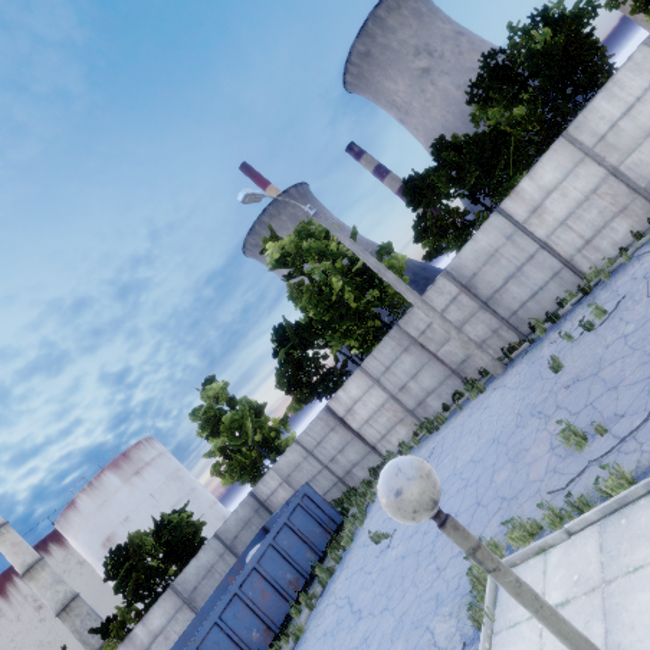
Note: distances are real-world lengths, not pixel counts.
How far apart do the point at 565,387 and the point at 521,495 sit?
291cm

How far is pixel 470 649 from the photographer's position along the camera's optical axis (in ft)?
23.2

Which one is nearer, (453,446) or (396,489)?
(396,489)

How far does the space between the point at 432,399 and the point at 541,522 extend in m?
11.1

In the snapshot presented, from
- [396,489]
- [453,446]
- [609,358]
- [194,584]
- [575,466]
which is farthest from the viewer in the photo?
[194,584]

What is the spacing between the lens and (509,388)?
1363cm

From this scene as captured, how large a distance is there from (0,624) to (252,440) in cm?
6898

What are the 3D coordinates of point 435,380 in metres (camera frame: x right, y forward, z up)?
(4.41, 18.24, -2.09)

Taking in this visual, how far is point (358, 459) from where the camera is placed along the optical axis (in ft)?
71.5

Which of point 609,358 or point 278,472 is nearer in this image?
point 609,358

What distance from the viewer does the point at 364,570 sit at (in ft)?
44.7

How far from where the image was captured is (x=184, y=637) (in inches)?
729

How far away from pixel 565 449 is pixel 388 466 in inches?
292

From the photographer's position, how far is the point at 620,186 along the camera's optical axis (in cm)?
1261

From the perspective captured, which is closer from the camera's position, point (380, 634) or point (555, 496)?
point (555, 496)

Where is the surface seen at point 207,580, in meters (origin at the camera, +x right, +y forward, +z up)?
(-5.25, 22.81, -11.52)

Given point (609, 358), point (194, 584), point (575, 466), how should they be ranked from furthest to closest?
point (194, 584)
point (609, 358)
point (575, 466)

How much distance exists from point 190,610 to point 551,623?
23.3 meters

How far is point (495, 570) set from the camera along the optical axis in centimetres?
230

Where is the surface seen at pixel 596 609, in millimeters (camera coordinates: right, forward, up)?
(3171, 5507, -3263)

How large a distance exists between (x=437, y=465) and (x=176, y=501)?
156 ft

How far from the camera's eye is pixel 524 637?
6.25 meters

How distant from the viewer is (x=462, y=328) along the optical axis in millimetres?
16669
